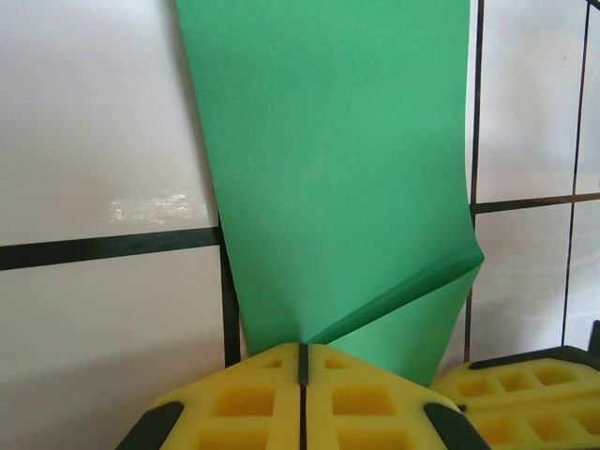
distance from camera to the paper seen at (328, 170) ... 9.4 centimeters
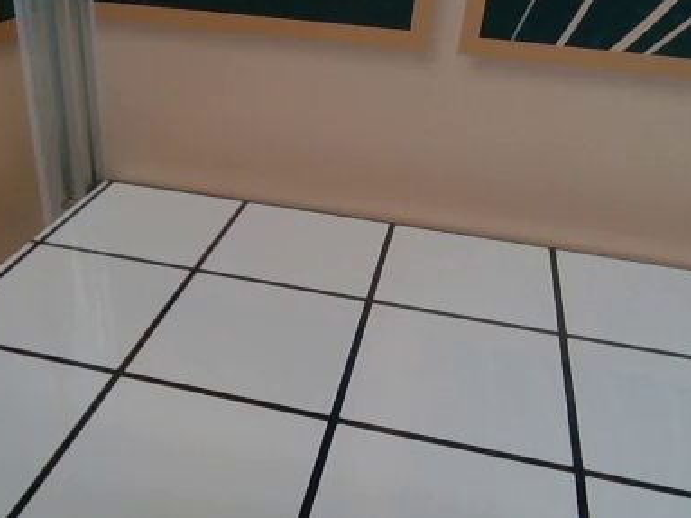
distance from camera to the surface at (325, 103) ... 49.0 centimeters
